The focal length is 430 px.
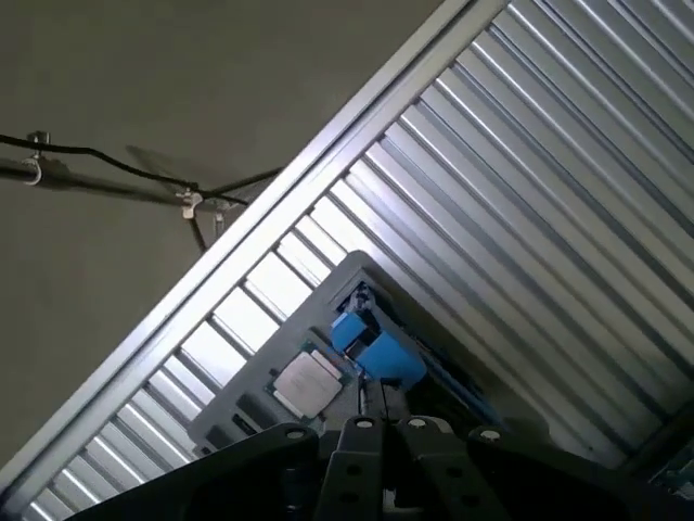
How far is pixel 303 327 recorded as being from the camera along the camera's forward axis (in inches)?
13.25

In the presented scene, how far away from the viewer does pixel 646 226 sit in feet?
1.096

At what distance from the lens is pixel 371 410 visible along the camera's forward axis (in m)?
0.136

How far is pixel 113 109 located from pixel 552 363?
48.72 inches

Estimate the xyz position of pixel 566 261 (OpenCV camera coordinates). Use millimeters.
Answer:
(174, -1, 337)

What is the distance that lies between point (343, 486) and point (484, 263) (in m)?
0.283

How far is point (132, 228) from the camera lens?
3.847 feet

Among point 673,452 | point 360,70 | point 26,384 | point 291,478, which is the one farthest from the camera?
point 26,384

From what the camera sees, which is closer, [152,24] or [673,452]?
[673,452]

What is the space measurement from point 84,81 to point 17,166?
3.029ft

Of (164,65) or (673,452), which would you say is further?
(164,65)

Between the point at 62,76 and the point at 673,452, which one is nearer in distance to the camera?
the point at 673,452

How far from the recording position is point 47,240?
1175 mm

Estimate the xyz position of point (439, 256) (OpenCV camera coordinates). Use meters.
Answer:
(0.072, -0.005, 0.340)

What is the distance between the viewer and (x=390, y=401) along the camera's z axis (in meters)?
0.140

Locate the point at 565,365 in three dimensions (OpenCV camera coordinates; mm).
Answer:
(175, 83, 341)

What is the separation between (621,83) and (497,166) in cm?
11.7

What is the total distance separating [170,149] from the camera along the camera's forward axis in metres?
1.142

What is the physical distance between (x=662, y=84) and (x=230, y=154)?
3.267ft

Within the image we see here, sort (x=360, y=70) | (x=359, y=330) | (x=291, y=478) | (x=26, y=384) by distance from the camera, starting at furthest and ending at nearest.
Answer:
(x=26, y=384) → (x=360, y=70) → (x=359, y=330) → (x=291, y=478)

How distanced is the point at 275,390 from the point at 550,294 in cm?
23.0

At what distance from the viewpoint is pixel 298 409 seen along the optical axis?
0.326 m

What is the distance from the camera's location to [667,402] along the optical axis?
0.340 metres
